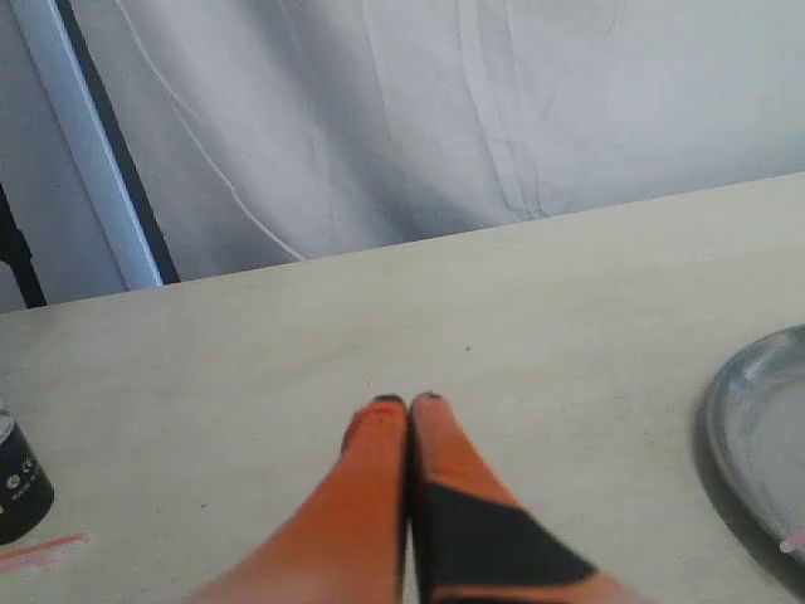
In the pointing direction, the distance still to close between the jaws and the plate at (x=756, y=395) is 23.5 cm.
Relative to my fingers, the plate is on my right.
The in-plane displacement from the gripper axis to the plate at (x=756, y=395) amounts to 21.8 cm to the right and 13.4 cm down.
